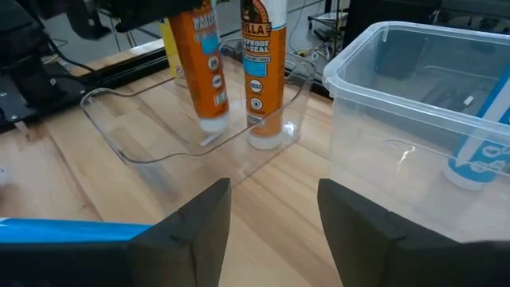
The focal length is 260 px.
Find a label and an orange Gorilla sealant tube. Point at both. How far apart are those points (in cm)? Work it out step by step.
Label: pixel (259, 29), depth ≈ 25.9 cm
Orange Gorilla sealant tube: pixel (194, 24), depth ≈ 27.1 cm
Gap across the image ≈ 6.9 cm
Depth gap = 27.1 - 25.9 = 1.2 cm
Straight-line distance = √(gap across the image² + depth gap²) = √(6.9² + 1.2²) = 7.0 cm
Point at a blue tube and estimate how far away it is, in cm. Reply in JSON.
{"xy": [20, 230], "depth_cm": 23.7}
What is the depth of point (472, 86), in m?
0.295
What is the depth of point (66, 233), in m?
0.233
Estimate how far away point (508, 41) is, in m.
0.259
